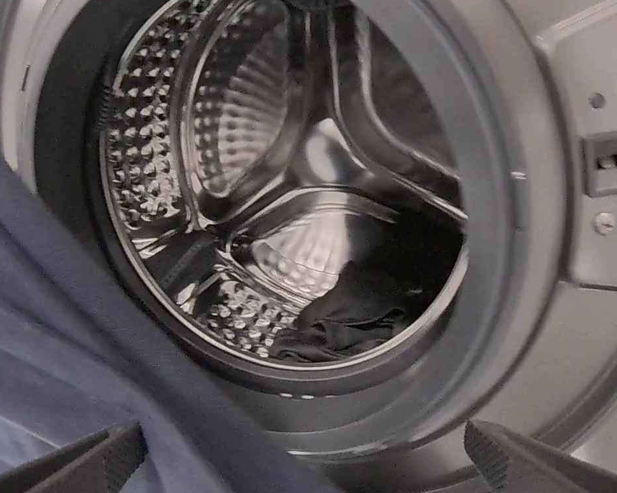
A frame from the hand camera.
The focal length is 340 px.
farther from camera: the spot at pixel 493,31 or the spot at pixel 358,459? the spot at pixel 358,459
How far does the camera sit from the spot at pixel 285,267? approx. 507 mm
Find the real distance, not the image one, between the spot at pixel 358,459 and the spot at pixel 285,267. approx. 338 mm
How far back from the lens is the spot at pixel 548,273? approx. 113 mm
